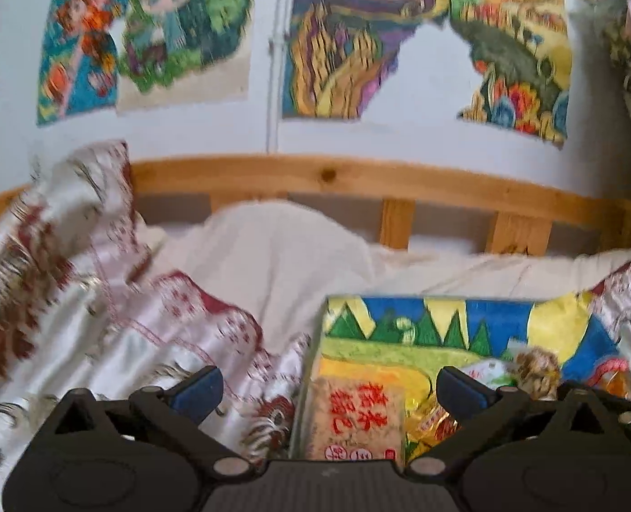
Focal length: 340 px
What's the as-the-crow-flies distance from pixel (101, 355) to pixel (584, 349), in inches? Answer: About 21.0 inches
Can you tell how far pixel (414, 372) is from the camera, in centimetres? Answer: About 32.2 centimetres
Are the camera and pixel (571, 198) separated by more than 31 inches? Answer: Nope
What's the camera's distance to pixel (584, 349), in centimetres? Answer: About 30.1 centimetres
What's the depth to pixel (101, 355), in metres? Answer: About 0.259 metres
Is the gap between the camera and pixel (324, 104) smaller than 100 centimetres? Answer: Yep
